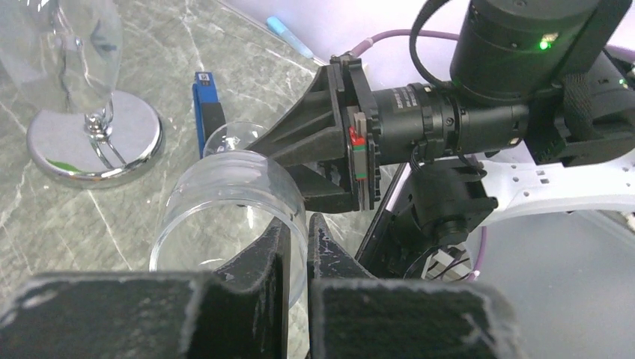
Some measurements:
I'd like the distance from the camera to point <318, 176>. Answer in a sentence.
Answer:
Point <318, 176> lies at roughly 22.5 centimetres from the camera.
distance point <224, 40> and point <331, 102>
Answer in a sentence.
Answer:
The vector from point <224, 40> to point <331, 102> has a length of 42.6 centimetres.
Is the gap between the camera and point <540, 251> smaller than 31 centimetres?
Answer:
No
